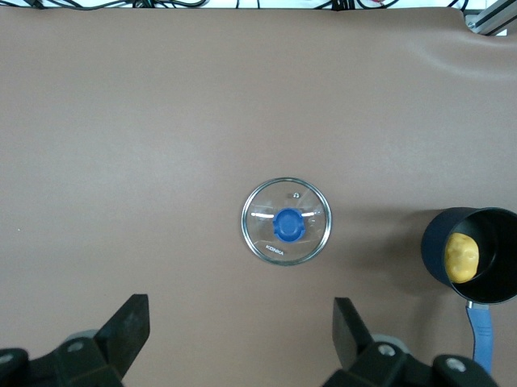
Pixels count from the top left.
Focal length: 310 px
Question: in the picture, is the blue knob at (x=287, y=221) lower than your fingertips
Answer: no

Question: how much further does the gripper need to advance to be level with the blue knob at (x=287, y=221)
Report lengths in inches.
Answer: 15.6 in

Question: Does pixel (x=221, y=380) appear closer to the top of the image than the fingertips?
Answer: no

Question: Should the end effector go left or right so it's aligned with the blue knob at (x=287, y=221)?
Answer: right

